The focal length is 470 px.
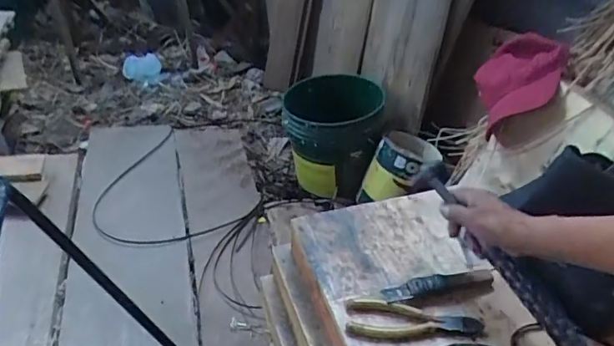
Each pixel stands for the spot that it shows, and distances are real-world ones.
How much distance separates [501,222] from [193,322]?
66.0 cm

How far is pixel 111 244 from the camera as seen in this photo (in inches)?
42.41

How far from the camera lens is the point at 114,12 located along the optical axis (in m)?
2.552

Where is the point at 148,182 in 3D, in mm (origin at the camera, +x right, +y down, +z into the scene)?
(-469, 28, 1395)

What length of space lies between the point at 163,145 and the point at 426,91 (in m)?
0.835

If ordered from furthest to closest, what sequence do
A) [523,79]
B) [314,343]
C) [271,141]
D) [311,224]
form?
[271,141] → [523,79] → [311,224] → [314,343]

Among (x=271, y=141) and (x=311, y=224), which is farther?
(x=271, y=141)

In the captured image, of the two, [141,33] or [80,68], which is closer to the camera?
[80,68]

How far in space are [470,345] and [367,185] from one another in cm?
80.7

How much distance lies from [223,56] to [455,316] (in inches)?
75.22

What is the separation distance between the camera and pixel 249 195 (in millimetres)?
1475

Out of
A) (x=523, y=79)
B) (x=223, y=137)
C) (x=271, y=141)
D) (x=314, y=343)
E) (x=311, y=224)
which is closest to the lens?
(x=314, y=343)

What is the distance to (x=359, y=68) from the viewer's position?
4.934ft

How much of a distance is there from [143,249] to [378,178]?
62.2 centimetres

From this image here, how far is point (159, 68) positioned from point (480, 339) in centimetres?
188.4

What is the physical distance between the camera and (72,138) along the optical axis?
1.697 meters

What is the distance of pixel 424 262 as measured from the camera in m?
0.695

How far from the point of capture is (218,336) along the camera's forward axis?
0.947m

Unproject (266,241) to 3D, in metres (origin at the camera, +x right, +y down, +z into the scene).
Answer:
(-0.104, 0.176, 1.210)

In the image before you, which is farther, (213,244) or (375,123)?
(375,123)

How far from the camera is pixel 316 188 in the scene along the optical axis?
144.2 cm

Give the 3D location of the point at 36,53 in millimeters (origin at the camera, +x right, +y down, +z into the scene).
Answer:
(-1244, -550, 2173)

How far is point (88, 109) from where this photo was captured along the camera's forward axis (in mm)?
1881
